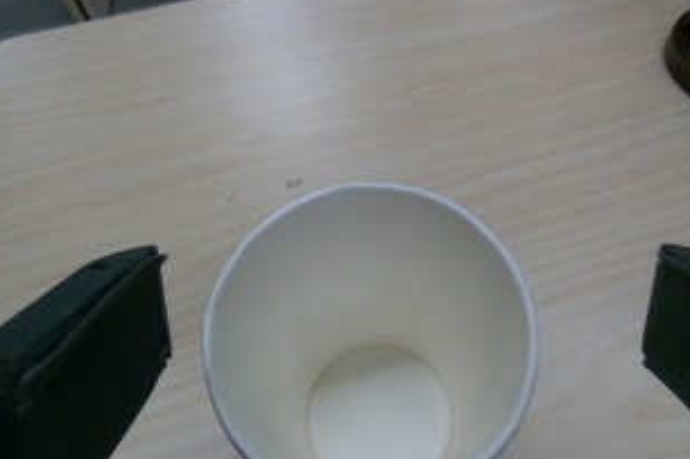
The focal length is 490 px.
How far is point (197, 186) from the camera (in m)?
0.257
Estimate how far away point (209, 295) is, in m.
0.219
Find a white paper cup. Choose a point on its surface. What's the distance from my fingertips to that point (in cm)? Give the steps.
Where the fingertips would meet: pixel (408, 257), depth ~ 11.4 cm
White paper cup: pixel (372, 335), depth ~ 19.2 cm
Ahead = object depth - fingertip depth = 19.2 - 11.4 = 7.8 cm
Right of the fingertips ~ -0.7 cm
Down from the fingertips ~ 3.6 cm
Straight-line distance = sqrt(ahead**2 + right**2 + down**2) = sqrt(7.8**2 + (-0.7)**2 + 3.6**2) = 8.6 cm
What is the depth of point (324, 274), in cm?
15.4
